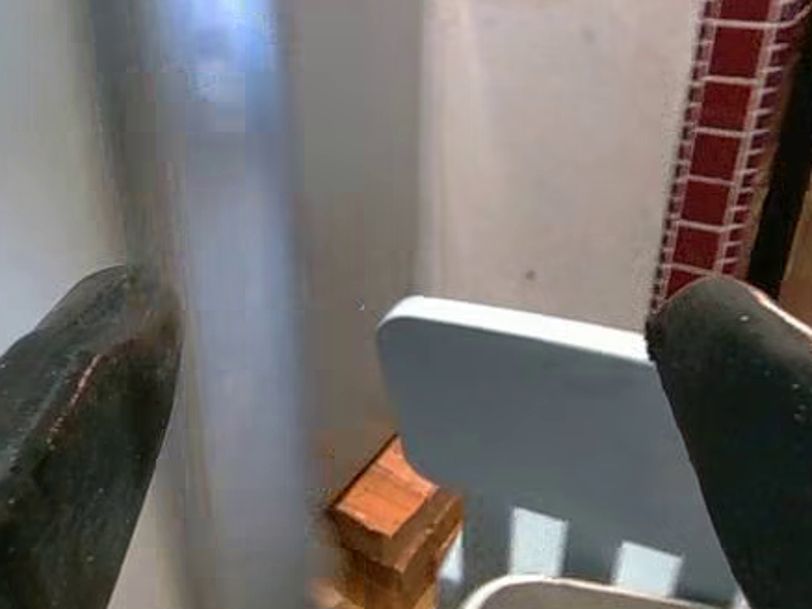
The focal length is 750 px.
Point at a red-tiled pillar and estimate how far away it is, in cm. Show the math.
Pixel: (755, 10)
Edges: (695, 62), (783, 78)
Apparent size = √((783 - 695)² + (78 - 62)²) = 89 px
Actual size ≈ 8.9 cm
Distance from the camera = focal length × actual size / apparent size = 750 × 8.9 / 89 = 75.0 cm
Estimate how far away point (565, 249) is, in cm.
92.8
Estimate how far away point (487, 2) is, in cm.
87.7
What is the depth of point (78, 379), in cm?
7.0
